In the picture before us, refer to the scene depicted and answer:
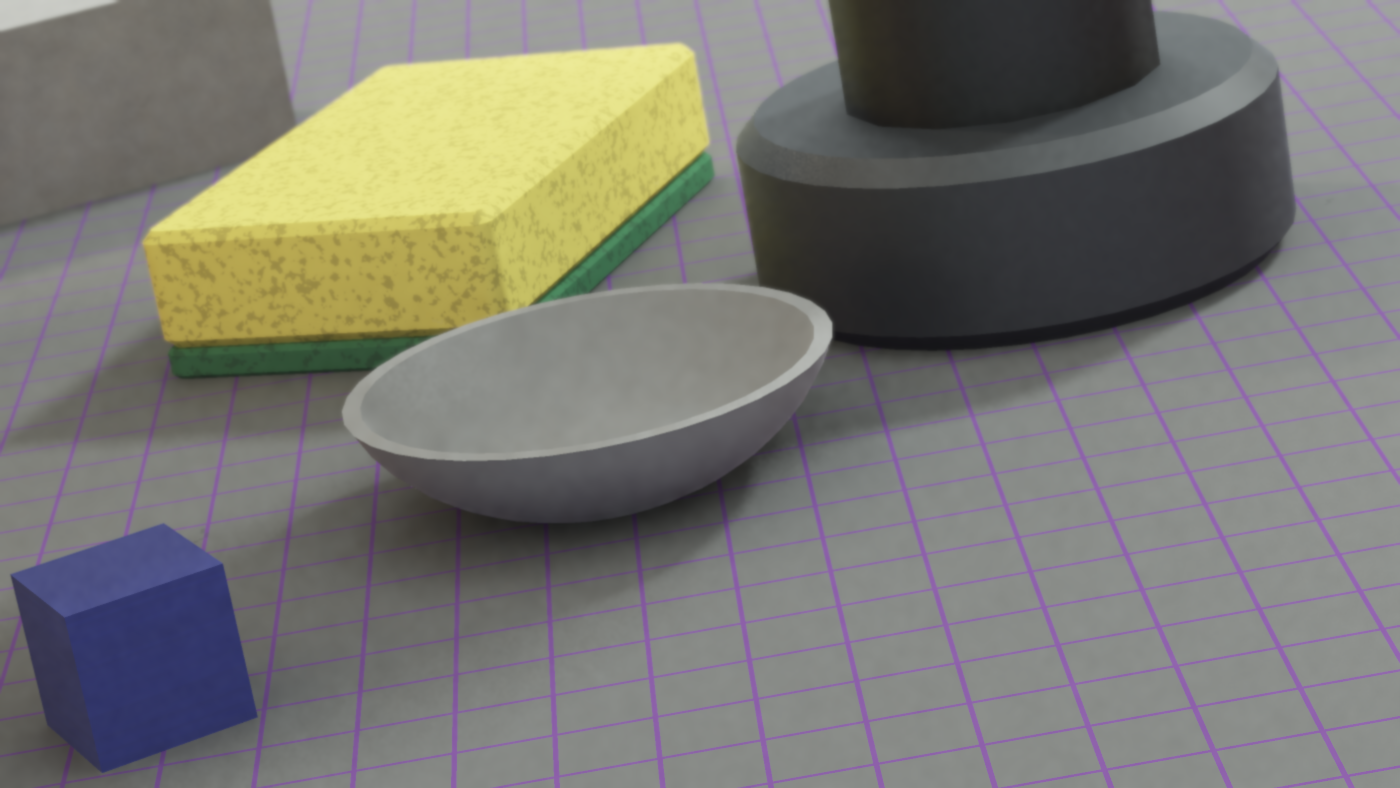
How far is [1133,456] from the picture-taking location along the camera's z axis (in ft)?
1.979

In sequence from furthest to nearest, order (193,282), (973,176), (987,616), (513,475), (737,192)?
(737,192) > (193,282) > (973,176) > (513,475) > (987,616)

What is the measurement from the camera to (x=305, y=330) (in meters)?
0.713

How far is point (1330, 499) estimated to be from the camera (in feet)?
1.878

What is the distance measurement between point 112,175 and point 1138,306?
295mm

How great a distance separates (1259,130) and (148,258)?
0.679ft

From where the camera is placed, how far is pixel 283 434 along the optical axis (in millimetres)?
686

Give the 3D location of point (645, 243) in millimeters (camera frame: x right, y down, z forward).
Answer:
(-11, -30, 760)

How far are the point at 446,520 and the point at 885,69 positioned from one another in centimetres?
11.6

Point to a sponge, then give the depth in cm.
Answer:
[429,209], 70.0 cm

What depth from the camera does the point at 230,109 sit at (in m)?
0.874

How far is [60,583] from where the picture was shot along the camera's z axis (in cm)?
56.0

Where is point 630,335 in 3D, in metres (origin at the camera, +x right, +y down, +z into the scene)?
(-0.012, -0.010, 0.661)

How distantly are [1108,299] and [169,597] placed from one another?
0.185 m

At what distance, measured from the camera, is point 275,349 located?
0.717 metres

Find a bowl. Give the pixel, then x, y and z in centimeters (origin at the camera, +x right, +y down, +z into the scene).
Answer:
(592, 397), at (-1.8, 0.1, 65.7)

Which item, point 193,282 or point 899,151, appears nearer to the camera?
point 899,151

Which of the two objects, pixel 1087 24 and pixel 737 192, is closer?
pixel 1087 24

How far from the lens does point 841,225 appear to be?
0.664m
